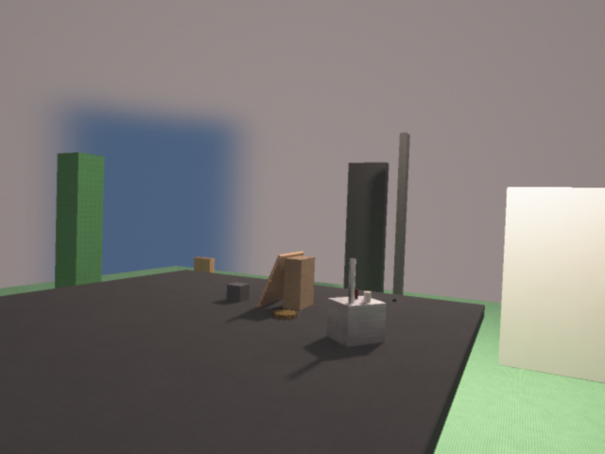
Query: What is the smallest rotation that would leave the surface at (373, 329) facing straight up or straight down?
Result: roughly 90 deg
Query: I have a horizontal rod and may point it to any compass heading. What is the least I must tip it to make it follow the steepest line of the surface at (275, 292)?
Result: roughly 67 deg
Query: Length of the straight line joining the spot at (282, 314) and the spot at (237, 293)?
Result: roughly 0.168 meters
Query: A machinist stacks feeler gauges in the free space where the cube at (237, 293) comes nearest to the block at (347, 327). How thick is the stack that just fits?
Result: roughly 0.292 meters
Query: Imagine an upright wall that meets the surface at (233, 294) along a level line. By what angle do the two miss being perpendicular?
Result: roughly 90 deg
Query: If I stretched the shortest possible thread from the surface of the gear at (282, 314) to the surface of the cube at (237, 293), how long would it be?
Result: roughly 0.126 meters
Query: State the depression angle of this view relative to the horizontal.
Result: roughly 2 deg
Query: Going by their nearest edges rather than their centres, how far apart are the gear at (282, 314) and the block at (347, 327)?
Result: roughly 0.118 meters
